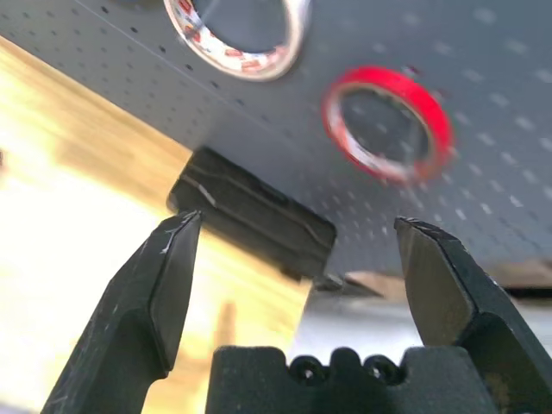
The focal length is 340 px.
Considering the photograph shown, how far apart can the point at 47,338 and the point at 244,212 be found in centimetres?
22.5

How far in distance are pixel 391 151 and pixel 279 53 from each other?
117mm

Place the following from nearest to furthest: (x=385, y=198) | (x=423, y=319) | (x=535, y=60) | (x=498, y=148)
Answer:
(x=423, y=319), (x=535, y=60), (x=498, y=148), (x=385, y=198)

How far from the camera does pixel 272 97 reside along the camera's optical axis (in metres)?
0.271

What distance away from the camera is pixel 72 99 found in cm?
37.4

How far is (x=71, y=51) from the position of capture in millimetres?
330

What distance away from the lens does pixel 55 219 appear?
1.120ft

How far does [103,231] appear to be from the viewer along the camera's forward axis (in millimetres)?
356

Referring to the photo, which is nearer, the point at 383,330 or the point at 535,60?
the point at 535,60

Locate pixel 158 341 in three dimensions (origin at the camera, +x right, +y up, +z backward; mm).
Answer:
(-26, -31, -80)

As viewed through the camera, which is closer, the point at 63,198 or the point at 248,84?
the point at 248,84

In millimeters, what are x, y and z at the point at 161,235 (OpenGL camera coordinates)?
(-31, -8, -97)

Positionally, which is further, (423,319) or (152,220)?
(152,220)

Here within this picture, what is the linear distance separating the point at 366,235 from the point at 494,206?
0.156 metres

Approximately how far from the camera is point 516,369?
0.229ft

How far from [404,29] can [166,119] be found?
10.37 inches

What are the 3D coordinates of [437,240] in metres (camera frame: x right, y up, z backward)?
(0.050, -0.009, -0.100)

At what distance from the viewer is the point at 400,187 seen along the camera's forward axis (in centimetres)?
30.5

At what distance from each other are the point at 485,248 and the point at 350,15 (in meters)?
0.268

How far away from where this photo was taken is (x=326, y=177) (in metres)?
0.339

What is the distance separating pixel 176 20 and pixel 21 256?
0.265 meters

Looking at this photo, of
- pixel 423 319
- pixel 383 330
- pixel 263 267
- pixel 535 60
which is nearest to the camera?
pixel 423 319

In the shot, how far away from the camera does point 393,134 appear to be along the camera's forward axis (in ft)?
0.826
